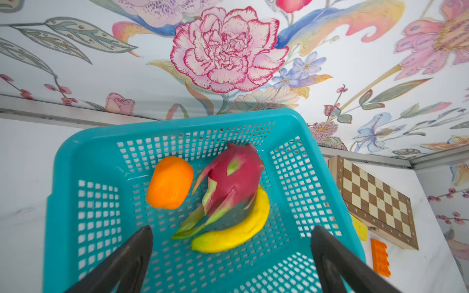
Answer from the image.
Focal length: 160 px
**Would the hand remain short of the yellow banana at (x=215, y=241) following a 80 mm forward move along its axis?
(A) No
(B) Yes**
B

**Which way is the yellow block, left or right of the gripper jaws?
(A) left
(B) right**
B

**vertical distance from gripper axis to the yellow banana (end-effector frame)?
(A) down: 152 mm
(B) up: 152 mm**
A

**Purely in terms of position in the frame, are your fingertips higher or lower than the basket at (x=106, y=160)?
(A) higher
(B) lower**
B

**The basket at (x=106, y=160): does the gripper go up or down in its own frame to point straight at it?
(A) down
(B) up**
A

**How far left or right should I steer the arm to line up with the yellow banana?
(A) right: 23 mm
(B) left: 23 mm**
B

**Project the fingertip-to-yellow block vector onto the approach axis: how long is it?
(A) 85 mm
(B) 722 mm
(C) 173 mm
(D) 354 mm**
C

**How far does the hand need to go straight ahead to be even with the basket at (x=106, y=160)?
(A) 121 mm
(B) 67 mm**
A

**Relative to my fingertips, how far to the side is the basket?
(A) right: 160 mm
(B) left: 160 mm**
B

